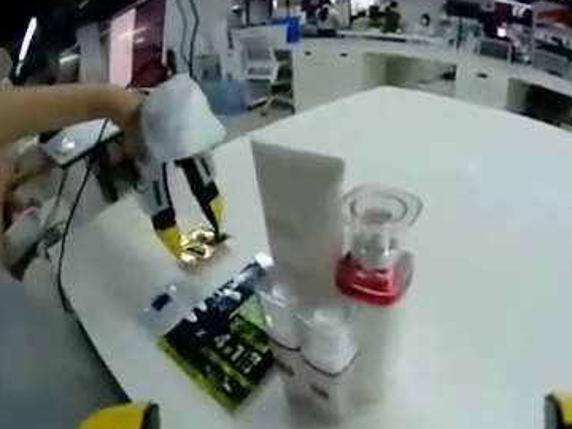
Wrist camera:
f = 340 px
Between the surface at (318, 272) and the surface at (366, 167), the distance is 412 mm.
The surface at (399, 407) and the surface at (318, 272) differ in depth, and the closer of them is the surface at (318, 272).
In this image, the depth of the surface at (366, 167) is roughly 563 mm.
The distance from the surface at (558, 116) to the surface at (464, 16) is 2684 mm.
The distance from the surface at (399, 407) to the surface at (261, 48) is 3569 mm.
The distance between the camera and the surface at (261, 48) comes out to 3217 mm.
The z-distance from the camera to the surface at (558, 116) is 2116 mm.
